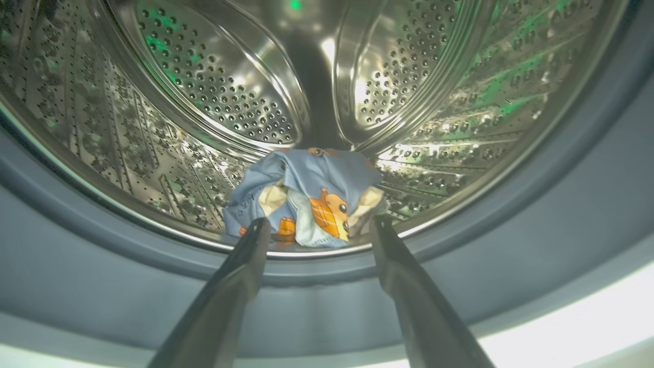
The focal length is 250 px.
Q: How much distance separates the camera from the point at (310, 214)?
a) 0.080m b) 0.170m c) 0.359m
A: b
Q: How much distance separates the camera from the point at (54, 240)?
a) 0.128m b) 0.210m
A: a
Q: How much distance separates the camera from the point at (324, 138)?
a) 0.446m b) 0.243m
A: a
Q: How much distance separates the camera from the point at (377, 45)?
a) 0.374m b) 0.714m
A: a
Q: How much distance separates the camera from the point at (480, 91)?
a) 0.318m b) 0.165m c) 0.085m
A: a
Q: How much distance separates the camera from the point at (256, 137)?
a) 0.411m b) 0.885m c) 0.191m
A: a
